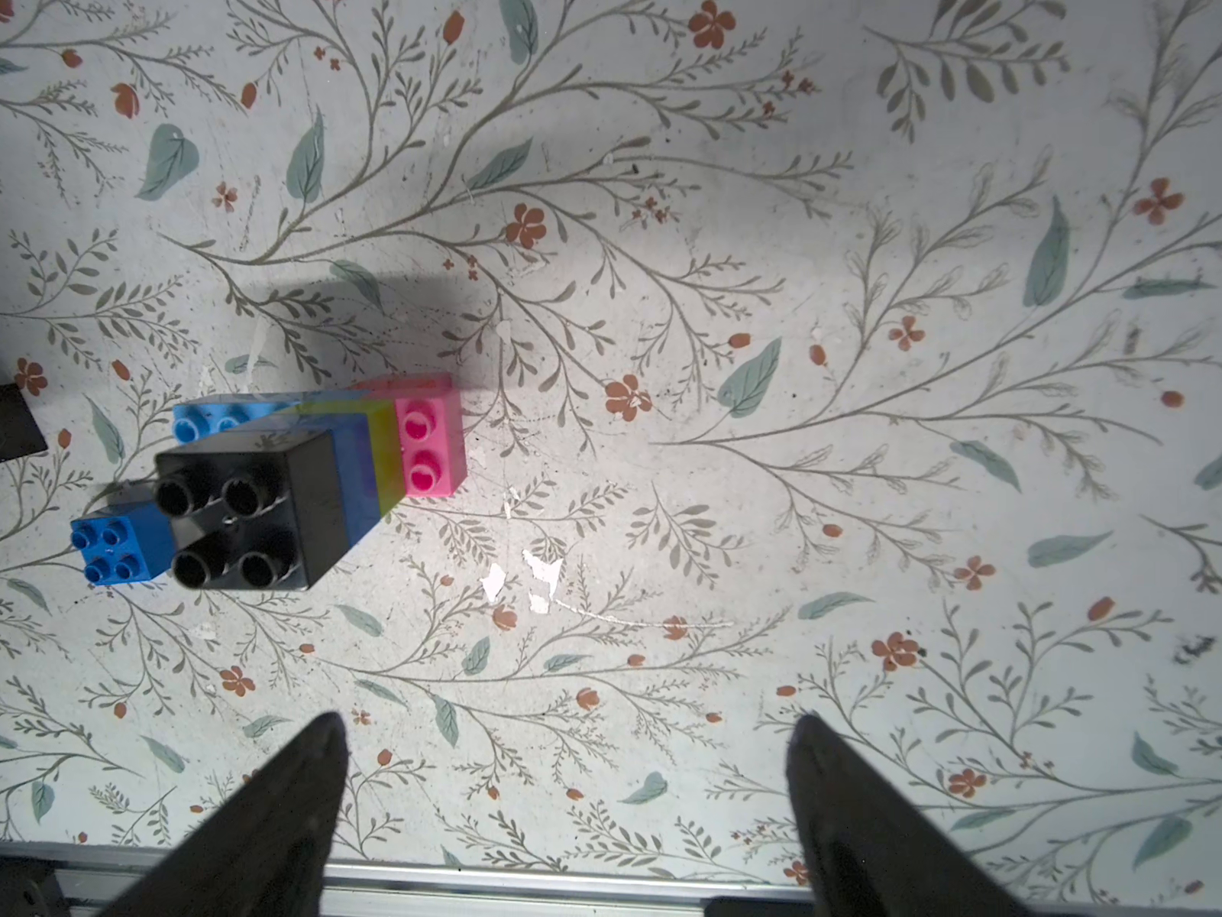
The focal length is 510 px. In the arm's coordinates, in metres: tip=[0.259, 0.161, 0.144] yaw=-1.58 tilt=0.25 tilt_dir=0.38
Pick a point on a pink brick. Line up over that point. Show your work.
Pink brick: at (428, 403)
Going straight down, the gripper lands at: (607, 494)
Gap right in the picture ~ -0.056 m
Gap up in the picture ~ 0.046 m
Picture right, in the arm's axes = (cos(yaw), sin(yaw)) = (cos(-1.58), sin(-1.58)) = (-0.009, -1.000)
Picture up, in the arm's axes = (-sin(yaw), cos(yaw)) = (1.000, -0.009)
Move = gap right * picture right + gap up * picture up = -0.056 * (-0.009, -1.000) + 0.046 * (1.000, -0.009) = (0.047, 0.056) m
Goal = tip + move = (0.259, 0.161) + (0.047, 0.056) = (0.306, 0.217) m
Length of the move = sqrt(0.047**2 + 0.056**2) = 0.073 m
Lined up already (within 0.02 m)? 0.073 >= 0.02, so no
